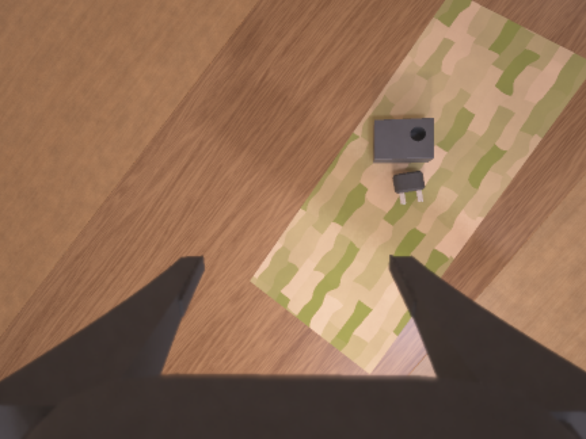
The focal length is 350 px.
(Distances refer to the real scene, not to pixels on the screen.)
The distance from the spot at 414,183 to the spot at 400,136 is 6.4cm.
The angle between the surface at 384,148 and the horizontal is 0°.
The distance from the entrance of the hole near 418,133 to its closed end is 3.0cm.
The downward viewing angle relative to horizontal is 81°.
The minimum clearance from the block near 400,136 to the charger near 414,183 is 1.3cm.
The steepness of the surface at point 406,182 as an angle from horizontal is 2°.
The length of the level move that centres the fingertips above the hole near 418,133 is 16.4cm.
